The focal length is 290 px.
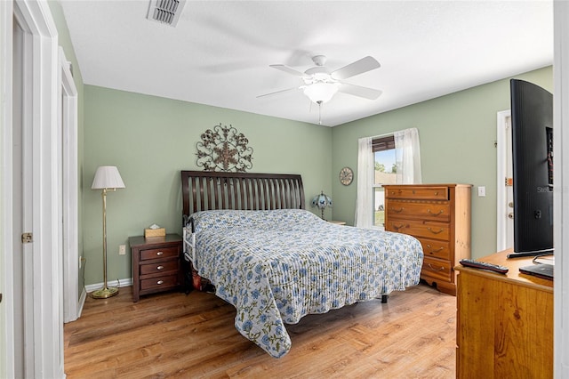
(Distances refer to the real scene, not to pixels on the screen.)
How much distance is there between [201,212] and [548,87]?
4.05 metres

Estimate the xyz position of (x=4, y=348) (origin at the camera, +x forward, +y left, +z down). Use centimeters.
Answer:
(88, 84, 47)

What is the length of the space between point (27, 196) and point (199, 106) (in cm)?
300

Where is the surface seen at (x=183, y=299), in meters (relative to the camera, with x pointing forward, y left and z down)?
(3.24, 1.12, 1.22)

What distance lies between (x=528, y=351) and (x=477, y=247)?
3.00 m

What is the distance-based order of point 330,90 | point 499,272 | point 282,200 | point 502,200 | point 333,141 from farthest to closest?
point 333,141, point 282,200, point 502,200, point 330,90, point 499,272

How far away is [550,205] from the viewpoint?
3.55 feet

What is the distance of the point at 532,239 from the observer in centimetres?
103

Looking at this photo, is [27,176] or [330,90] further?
[330,90]

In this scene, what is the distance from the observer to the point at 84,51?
2668 millimetres

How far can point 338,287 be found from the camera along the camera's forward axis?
239 centimetres

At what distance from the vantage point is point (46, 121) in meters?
1.55

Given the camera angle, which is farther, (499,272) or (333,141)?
(333,141)

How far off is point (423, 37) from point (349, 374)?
262cm

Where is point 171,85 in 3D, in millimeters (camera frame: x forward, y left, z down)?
(3521, 1365, -1248)

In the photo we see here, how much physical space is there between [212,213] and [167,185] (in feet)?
2.77

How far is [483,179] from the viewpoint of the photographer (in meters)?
3.51

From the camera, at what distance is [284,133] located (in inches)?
199

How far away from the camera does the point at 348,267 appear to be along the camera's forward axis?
246 centimetres

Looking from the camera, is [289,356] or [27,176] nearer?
[27,176]

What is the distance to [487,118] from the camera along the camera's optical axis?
11.3 ft

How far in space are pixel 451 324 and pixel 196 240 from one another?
2647 mm

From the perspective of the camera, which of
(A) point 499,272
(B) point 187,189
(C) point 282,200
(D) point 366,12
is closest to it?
(A) point 499,272
